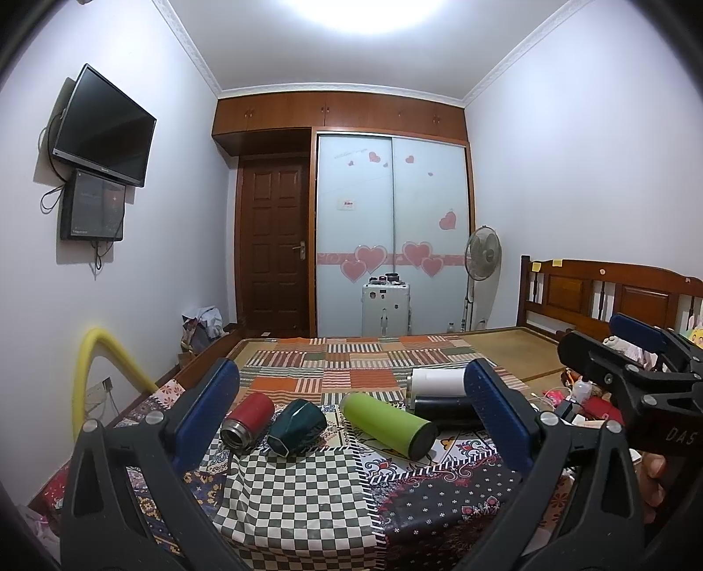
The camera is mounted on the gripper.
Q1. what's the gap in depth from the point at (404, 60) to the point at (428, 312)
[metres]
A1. 0.79 metres

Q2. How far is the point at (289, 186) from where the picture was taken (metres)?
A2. 2.83 metres

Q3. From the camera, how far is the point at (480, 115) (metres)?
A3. 2.01 metres

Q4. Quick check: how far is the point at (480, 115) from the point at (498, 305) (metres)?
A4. 1.81 metres

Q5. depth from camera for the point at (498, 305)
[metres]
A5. 2.08 metres

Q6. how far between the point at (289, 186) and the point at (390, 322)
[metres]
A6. 1.87 metres

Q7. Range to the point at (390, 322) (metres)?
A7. 2.05 metres

